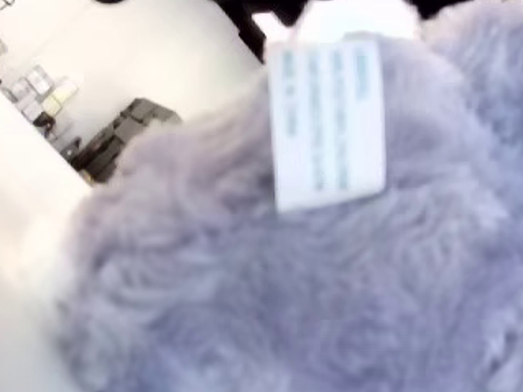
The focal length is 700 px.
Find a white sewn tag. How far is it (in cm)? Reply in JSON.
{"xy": [326, 88], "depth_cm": 10.8}
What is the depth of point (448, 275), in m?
0.107
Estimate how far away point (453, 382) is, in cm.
10.7
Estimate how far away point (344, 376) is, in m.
0.107
